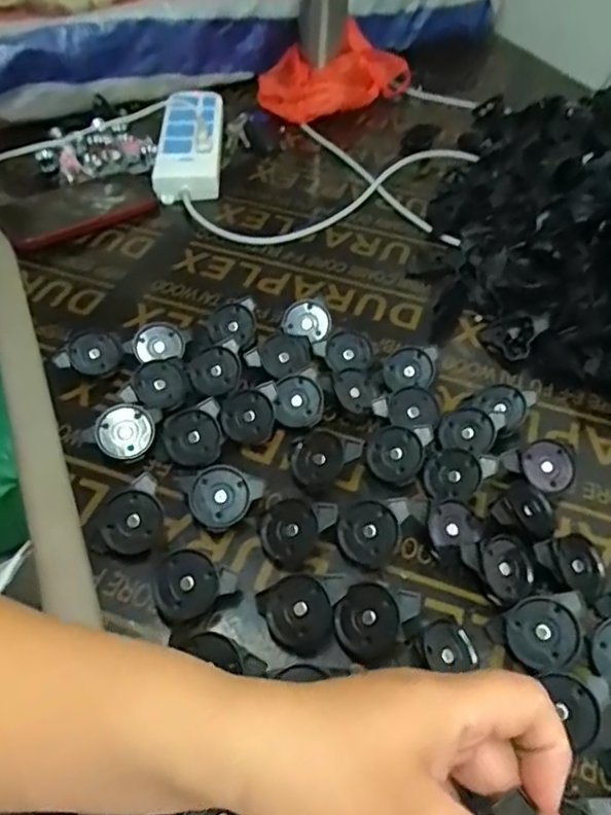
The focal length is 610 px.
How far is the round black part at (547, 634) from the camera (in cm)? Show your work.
Endpoints: (504, 634), (582, 634)
Actual size ≈ 4.9 cm
Apparent size = 582 - 504 = 78 px
Depth = focal length × actual size / apparent size = 610 × 4.9 / 78 = 38.3 cm
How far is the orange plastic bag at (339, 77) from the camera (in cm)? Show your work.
Endpoints: (274, 115), (397, 55)
Actual size ≈ 20.1 cm
Apparent size = √((397 - 274)² + (115 - 55)²) = 137 px
Depth = focal length × actual size / apparent size = 610 × 20.1 / 137 = 89.5 cm
